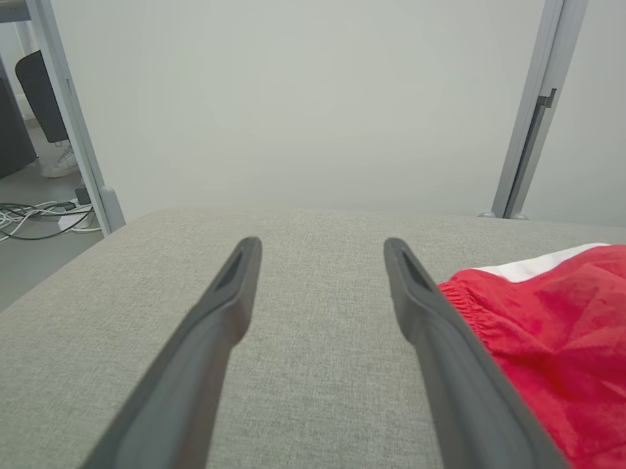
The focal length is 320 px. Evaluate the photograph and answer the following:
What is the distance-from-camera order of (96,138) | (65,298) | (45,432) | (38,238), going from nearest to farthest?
(45,432), (65,298), (96,138), (38,238)

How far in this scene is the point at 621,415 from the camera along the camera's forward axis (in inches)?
6.21

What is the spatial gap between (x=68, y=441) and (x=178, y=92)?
71.9 cm

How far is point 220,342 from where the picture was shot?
74 mm

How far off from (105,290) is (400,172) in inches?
23.37

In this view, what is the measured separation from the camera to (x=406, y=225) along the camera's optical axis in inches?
16.17

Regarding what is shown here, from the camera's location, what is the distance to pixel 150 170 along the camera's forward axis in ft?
2.83

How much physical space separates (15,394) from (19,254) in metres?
1.28

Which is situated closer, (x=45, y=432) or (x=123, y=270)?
(x=45, y=432)

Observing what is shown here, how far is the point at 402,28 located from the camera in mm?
568

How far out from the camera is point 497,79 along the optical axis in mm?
572

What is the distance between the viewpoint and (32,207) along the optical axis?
4.605ft

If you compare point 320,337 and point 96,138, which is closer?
point 320,337

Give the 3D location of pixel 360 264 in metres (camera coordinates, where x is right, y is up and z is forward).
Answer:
(0.049, -0.031, 0.327)

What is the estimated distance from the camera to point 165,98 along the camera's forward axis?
74.7 cm

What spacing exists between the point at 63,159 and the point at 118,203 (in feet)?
4.03

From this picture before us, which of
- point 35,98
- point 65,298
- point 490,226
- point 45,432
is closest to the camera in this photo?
point 45,432

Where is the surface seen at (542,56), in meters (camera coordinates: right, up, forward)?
(0.422, 0.329, 0.539)

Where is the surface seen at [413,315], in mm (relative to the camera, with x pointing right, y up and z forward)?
(25, -20, 78)

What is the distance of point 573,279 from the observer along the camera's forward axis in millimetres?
224

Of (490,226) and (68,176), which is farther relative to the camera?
(68,176)

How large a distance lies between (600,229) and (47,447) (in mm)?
584

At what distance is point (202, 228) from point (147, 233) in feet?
0.24
